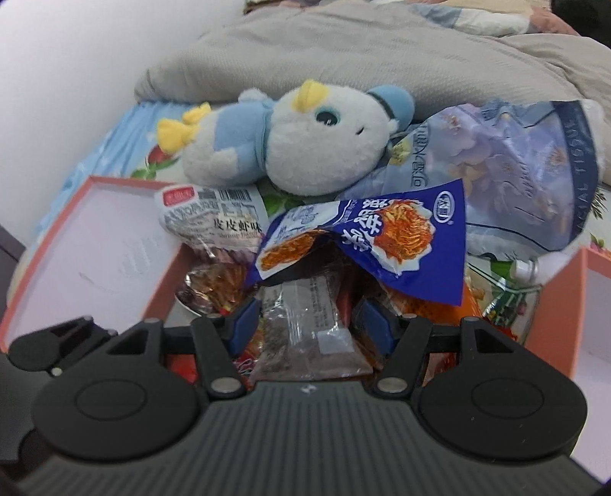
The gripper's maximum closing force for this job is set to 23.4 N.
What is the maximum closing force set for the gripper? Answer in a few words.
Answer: 23.4 N
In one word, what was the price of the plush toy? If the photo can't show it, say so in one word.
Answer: Unknown
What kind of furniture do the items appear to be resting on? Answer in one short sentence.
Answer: They appear to be resting on a bed with bedding on it.
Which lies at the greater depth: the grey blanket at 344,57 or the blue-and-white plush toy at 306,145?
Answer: the grey blanket
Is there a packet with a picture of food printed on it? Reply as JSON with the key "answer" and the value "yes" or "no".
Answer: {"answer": "yes"}
